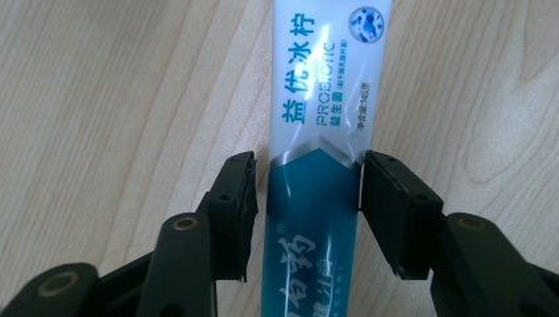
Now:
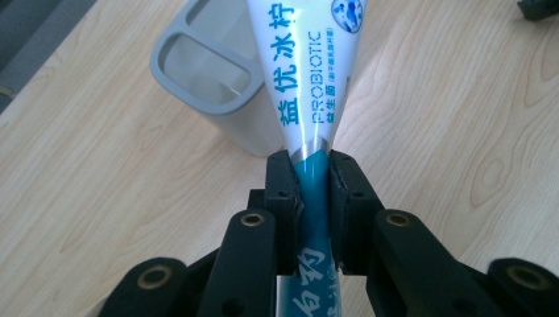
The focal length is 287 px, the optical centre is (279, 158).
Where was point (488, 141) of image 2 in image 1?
out of view
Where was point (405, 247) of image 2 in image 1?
on the gripper
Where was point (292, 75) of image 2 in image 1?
moved
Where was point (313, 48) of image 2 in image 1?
moved
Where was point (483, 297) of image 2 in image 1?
on the gripper
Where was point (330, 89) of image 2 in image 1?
moved
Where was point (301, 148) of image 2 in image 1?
moved
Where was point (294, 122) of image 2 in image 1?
moved
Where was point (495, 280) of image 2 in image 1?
on the gripper
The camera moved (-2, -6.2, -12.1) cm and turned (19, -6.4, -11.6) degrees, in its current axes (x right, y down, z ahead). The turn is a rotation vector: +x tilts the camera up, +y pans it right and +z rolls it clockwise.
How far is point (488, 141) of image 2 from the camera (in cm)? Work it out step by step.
Same point in image 1: out of view, so can't triangulate
Depth by eye ≈ 23.4 cm
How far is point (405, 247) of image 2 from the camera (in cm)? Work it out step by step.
Same point in image 1: it moves with the camera, so can't triangulate
Depth by eye ≈ 6.1 cm
